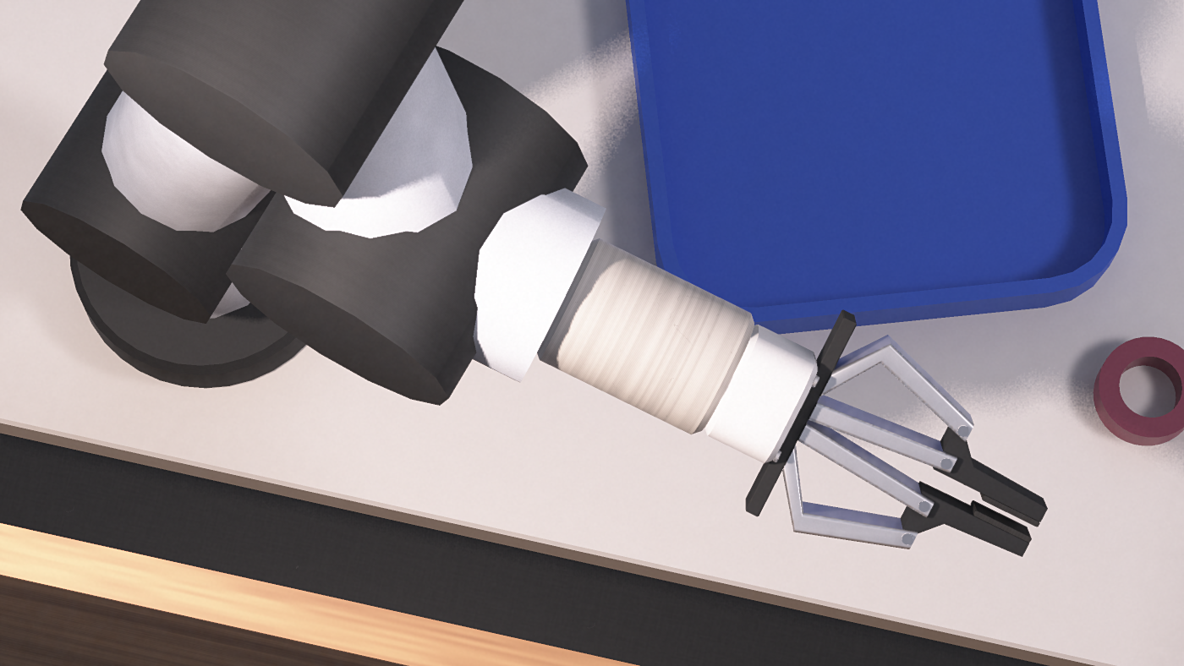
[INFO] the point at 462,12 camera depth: 1.90 metres
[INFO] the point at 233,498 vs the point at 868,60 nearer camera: The point at 868,60
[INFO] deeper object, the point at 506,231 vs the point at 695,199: The point at 695,199
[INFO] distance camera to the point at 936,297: 1.83 metres
